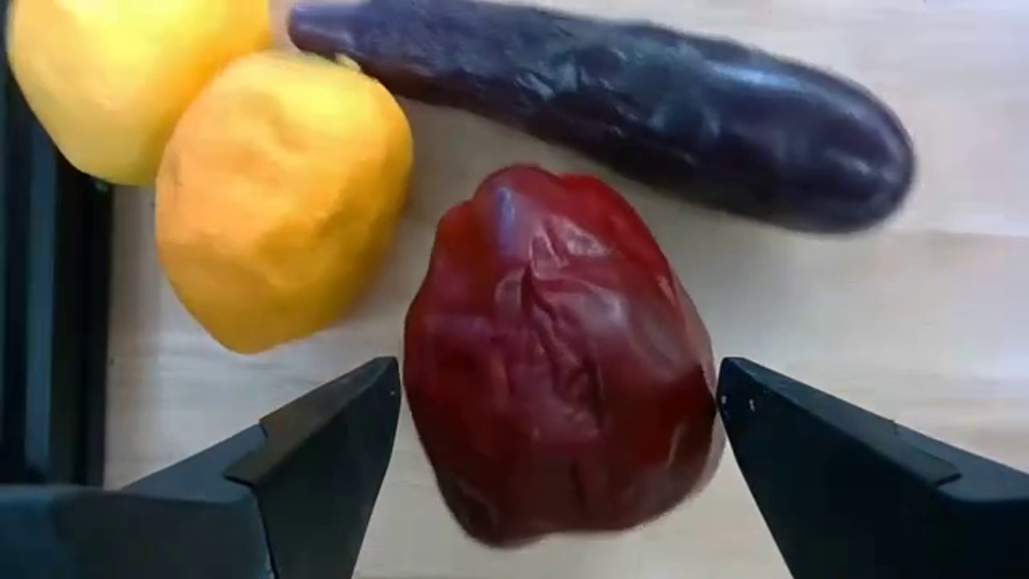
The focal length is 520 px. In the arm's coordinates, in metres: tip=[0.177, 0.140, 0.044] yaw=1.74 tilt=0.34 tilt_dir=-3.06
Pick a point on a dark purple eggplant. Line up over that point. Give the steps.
Dark purple eggplant: at (733, 127)
Going straight down, the gripper lands at: (566, 384)
Offset right in the picture ≈ 0.044 m
Offset up in the picture ≈ 0.060 m
Picture right, in the arm's axes = (cos(yaw), sin(yaw)) = (cos(1.74), sin(1.74)) = (-0.168, 0.986)
Picture up, in the arm's axes = (-sin(yaw), cos(yaw)) = (-0.986, -0.168)
Move = offset right * picture right + offset up * picture up = 0.044 * (-0.168, 0.986) + 0.060 * (-0.986, -0.168) = (-0.067, 0.033) m
Goal = tip + move = (0.177, 0.140) + (-0.067, 0.033) = (0.110, 0.173) m
Distance to move = sqrt((-0.067)^2 + 0.033^2) = 0.075 m
Already lined up (within 0.02 m)? 0.075 >= 0.02, so no
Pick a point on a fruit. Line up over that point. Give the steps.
Fruit: at (283, 174)
Going straight down, the gripper lands at: (566, 384)
Offset right in the picture ≈ -0.063 m
Offset up in the picture ≈ 0.047 m
Picture right, in the arm's axes = (cos(yaw), sin(yaw)) = (cos(1.74), sin(1.74)) = (-0.168, 0.986)
Picture up, in the arm's axes = (-sin(yaw), cos(yaw)) = (-0.986, -0.168)
Move = offset right * picture right + offset up * picture up = -0.063 * (-0.168, 0.986) + 0.047 * (-0.986, -0.168) = (-0.036, -0.070) m
Goal = tip + move = (0.177, 0.140) + (-0.036, -0.070) = (0.141, 0.070) m
Distance to move = sqrt((-0.036)^2 + (-0.070)^2) = 0.079 m
Already lined up (within 0.02 m)? 0.079 >= 0.02, so no
